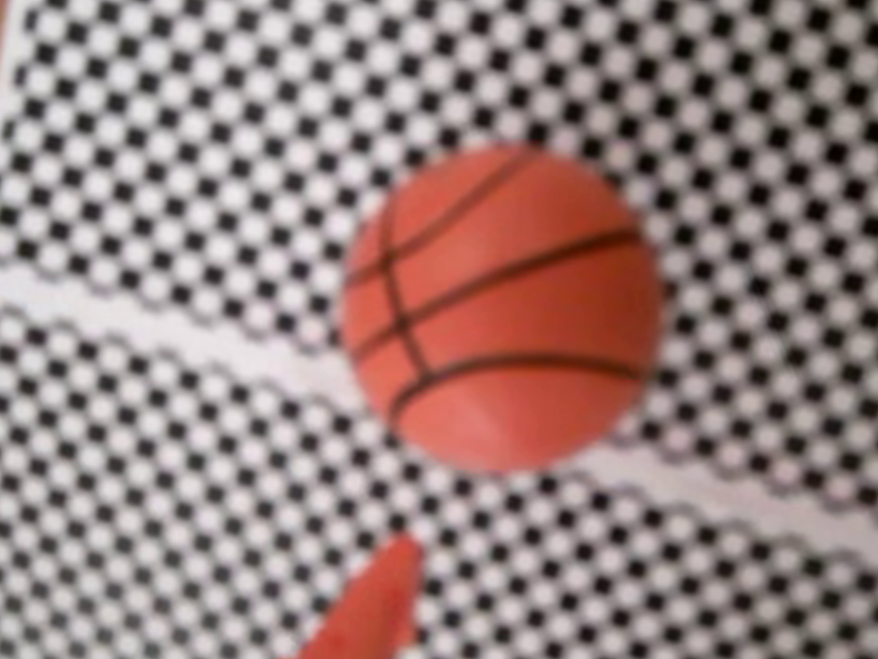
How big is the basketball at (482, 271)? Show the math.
Real span ≈ 5.0 cm
Edges: (430, 167), (572, 451)
Span in the image = √((572 - 430)² + (451 - 167)²) = 318 px
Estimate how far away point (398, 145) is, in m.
0.149
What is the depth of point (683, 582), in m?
0.164
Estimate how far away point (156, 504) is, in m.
0.161
